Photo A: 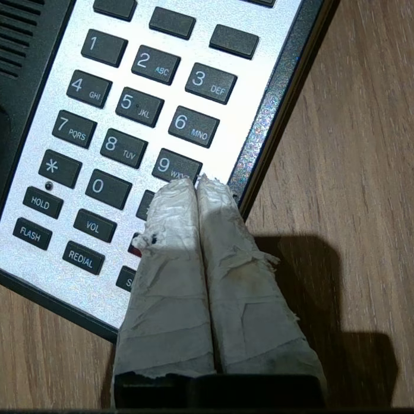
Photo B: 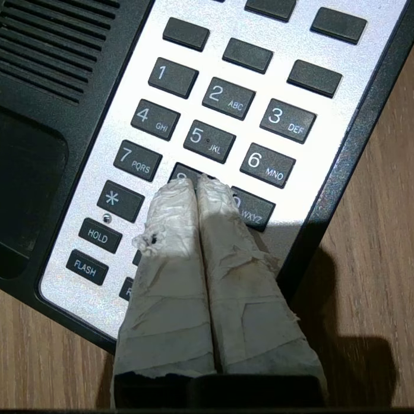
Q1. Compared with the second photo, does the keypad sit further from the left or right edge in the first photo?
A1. Right

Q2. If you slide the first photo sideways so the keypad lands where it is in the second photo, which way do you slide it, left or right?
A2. Right

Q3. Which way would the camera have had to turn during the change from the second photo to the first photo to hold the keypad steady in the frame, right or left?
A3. Left

